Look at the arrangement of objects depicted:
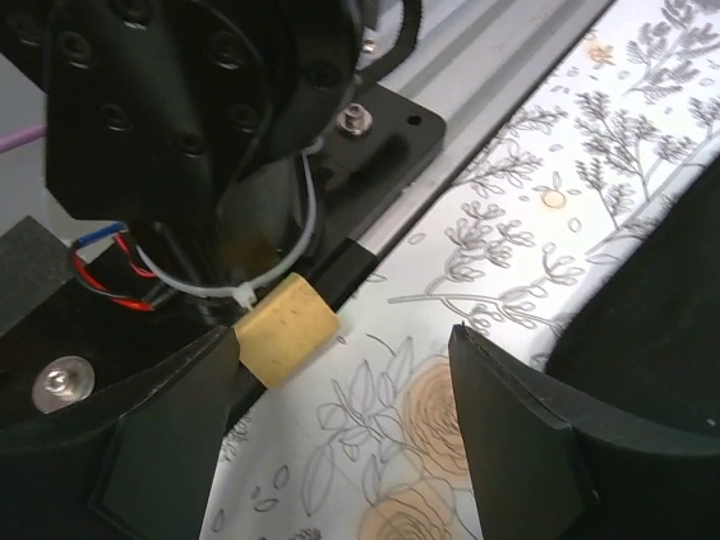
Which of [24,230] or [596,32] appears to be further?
[596,32]

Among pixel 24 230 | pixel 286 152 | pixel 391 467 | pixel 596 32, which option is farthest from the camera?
pixel 596 32

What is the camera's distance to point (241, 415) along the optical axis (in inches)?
6.31

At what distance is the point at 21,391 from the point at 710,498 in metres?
0.184

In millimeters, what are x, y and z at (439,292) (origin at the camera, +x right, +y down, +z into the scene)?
(29, 8, 181)

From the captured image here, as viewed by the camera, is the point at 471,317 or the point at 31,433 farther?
the point at 471,317

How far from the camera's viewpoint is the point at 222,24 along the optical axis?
72 mm

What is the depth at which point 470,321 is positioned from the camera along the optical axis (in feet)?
0.577

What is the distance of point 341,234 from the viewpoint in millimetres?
191

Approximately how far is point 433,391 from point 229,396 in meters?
0.065

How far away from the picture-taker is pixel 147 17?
2.82 inches

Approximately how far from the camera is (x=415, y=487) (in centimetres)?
14.9

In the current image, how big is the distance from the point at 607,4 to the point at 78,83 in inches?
11.19

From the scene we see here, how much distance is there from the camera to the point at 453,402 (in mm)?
162

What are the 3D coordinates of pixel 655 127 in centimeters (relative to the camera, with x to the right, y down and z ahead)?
(12.9, -6.2, 22.1)

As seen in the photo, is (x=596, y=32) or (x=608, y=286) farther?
(x=596, y=32)

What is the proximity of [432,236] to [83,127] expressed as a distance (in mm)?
131

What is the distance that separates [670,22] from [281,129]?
0.255 m

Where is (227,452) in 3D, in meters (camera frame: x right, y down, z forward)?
(-0.041, 0.057, 0.154)

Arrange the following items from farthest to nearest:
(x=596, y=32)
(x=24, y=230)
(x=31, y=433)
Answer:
(x=596, y=32), (x=24, y=230), (x=31, y=433)

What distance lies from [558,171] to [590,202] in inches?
0.73

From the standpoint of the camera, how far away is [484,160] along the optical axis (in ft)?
0.698

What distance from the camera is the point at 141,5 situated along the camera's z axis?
70 mm
